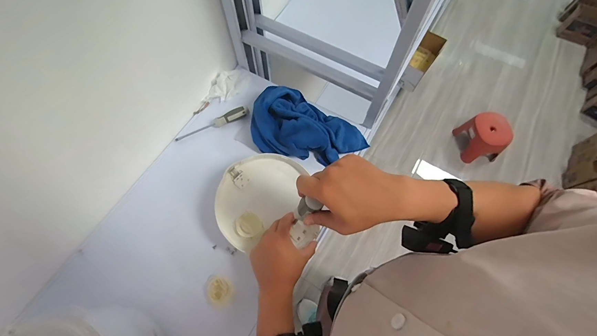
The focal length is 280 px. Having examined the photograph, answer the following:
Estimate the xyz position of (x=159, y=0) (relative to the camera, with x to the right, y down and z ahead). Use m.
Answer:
(-0.286, -0.344, 0.567)

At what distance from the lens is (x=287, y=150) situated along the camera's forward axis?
626mm

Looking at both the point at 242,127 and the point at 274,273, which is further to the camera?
the point at 242,127

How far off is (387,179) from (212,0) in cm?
53.8

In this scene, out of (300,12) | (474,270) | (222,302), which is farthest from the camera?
(300,12)

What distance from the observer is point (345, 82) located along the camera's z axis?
0.626m

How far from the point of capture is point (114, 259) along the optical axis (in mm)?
596

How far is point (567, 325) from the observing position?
7.16 inches

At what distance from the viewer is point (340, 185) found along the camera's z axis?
13.17 inches

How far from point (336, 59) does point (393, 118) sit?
4.437 feet

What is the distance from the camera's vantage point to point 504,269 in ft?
0.797

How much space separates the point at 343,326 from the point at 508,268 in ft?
0.643

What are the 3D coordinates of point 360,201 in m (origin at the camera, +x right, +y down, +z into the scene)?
(0.075, 0.040, 0.334)

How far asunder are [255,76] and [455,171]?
5.229 ft

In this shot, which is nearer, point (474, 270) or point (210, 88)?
point (474, 270)

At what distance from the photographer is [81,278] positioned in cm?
54.7

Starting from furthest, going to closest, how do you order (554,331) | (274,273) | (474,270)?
(274,273), (474,270), (554,331)

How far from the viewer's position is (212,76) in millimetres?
711

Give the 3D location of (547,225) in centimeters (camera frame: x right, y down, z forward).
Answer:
(28.6, 6.6, 31.6)

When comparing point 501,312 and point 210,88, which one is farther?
point 210,88

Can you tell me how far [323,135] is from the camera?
1.992 feet

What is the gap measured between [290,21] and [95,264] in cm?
70.9

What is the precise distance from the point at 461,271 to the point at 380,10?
1.627 ft
